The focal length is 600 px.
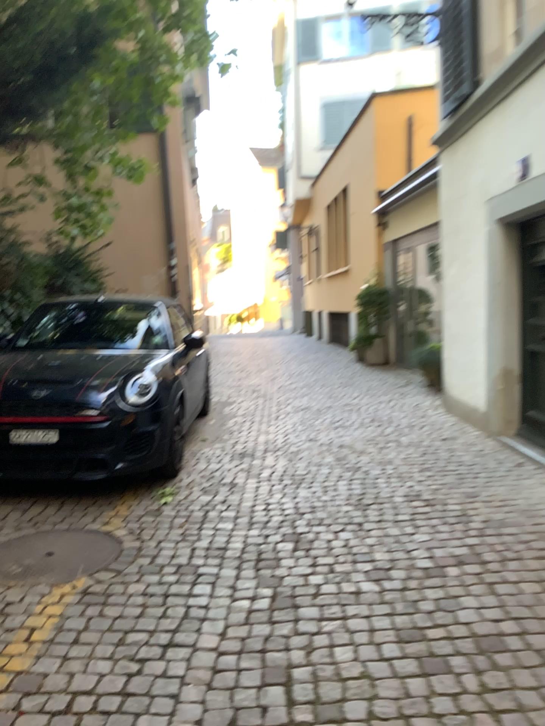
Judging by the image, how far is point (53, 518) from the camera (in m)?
3.63

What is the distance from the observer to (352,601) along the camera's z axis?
2.59 metres

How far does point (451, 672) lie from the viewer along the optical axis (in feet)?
6.80

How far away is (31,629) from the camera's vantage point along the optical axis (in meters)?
2.42

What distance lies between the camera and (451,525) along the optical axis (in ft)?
10.9

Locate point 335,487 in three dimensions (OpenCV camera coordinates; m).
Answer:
(0.43, 0.91, 4.11)

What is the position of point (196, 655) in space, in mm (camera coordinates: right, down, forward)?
(-284, 1133, 2268)

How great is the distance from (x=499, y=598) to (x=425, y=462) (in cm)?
205

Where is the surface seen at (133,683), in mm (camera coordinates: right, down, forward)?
(-483, 1152, 2107)

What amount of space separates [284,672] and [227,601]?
21.9 inches

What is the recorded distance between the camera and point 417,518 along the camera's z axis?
3447 mm

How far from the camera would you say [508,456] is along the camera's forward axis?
4.57 m

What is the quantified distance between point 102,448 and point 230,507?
0.99 m

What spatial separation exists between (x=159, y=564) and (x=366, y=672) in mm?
1268

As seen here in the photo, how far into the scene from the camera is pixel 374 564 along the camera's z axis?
9.56 feet

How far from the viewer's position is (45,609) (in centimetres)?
257
